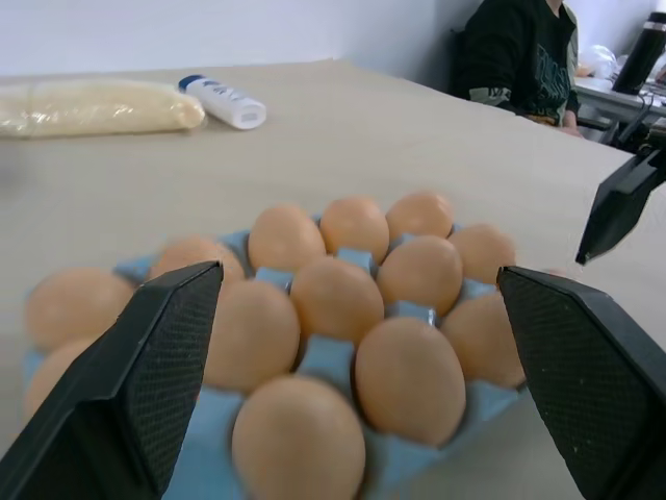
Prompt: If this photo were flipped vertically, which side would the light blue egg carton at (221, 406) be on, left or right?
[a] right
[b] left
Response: [b] left

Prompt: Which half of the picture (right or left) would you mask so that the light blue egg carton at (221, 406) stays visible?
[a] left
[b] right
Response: [b] right

